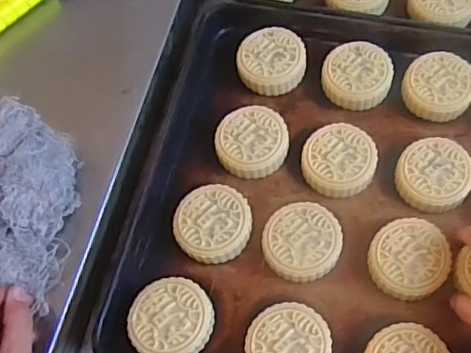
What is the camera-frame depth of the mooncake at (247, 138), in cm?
54.6
